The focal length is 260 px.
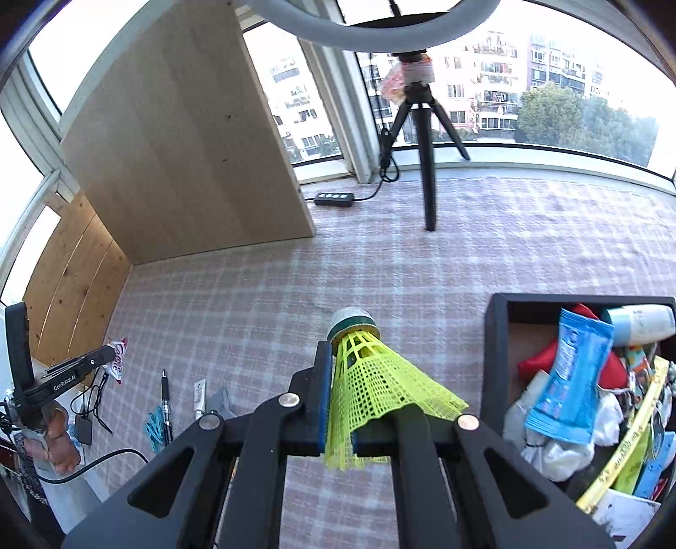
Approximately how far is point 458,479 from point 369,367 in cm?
5.4

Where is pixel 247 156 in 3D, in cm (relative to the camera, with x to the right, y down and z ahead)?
(-11.3, -15.9, 28.5)

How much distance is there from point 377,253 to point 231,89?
0.270m

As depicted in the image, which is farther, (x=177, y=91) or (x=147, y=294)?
(x=147, y=294)

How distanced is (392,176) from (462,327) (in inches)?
10.35

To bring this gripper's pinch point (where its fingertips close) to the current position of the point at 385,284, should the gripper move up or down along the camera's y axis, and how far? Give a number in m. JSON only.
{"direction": "up", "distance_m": 0.035}

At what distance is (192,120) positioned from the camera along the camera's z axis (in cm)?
24.8

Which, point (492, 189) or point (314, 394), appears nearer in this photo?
point (314, 394)

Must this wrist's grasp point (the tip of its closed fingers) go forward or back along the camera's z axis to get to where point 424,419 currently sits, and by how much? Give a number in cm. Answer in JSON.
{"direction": "back", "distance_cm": 6.5}

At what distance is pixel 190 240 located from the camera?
42.0 cm

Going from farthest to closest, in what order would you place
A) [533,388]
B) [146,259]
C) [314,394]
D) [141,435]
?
[146,259] → [141,435] → [533,388] → [314,394]

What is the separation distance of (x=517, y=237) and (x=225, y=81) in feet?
1.299

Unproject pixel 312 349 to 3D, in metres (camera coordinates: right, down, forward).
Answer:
(-0.029, 0.073, 0.280)

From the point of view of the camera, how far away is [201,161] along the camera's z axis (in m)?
0.295

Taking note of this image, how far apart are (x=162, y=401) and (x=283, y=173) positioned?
0.368m

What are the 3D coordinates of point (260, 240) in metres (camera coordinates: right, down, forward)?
(-0.121, -0.067, 0.392)

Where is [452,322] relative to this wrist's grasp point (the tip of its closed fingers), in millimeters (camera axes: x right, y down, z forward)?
(115, 4, 117)

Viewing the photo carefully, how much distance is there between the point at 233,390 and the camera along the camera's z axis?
0.922 ft

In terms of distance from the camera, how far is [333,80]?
0.256m

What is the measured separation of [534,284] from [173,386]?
496 mm

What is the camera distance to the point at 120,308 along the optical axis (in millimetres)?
477

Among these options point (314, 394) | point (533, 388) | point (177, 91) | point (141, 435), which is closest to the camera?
point (314, 394)

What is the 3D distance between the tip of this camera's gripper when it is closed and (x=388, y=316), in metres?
0.152

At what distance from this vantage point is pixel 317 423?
0.224ft

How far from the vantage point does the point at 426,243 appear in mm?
305

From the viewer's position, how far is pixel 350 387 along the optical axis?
0.292ft

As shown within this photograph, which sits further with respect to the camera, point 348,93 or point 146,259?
point 146,259
